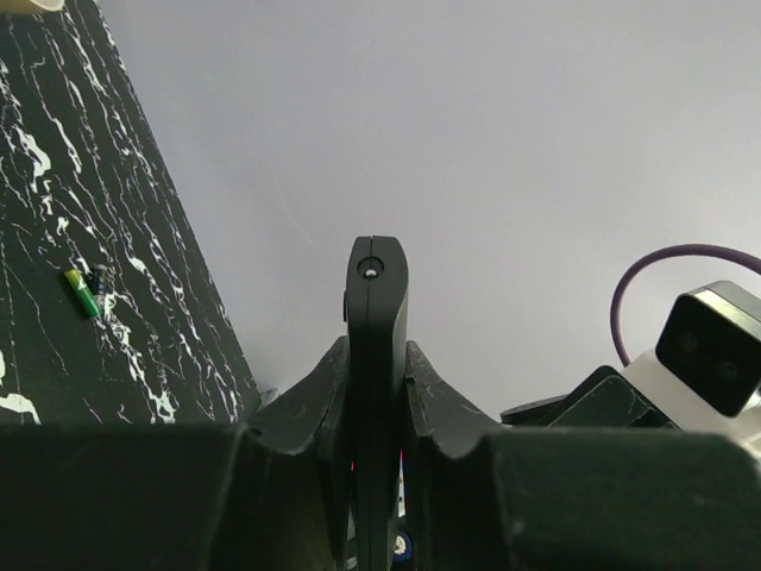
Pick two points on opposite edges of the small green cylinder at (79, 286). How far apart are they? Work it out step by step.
Real size ≈ 4.3 cm
Edge pixels: (70, 270), (96, 316)
Size in pixels = √((96 - 70)² + (316 - 270)²) = 53 px
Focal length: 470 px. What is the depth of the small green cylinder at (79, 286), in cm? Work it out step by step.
Distance from the camera = focal length × real size / size in pixels = 470 × 4.3 / 53 = 38.1 cm
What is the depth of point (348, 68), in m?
0.691
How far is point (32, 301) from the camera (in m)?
0.338
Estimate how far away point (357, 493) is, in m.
0.117
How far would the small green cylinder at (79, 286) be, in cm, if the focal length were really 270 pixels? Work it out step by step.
Distance from the camera = focal length × real size / size in pixels = 270 × 4.3 / 53 = 21.9 cm
